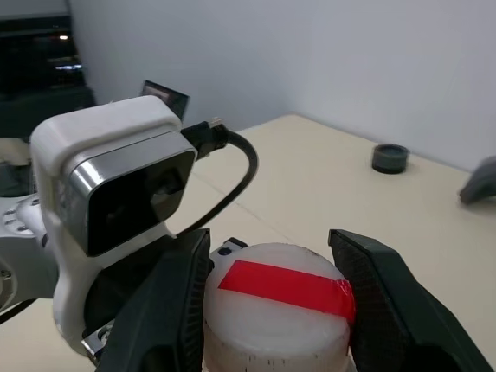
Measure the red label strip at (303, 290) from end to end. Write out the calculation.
Physical size ≈ 3.2 cm
Endpoints: (228, 270), (353, 303)
Size in pixels = √((353 - 228)² + (303 - 270)²) = 129 px
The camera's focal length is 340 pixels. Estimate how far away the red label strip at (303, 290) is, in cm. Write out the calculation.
Distance = focal length × physical size / size in pixels = 340 × 3.2 / 129 = 8.4 cm
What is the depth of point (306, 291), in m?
0.082
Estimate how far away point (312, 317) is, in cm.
7.9
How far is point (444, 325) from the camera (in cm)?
6.2
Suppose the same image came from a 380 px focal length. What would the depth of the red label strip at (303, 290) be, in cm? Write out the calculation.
Distance = focal length × physical size / size in pixels = 380 × 3.2 / 129 = 9.4 cm
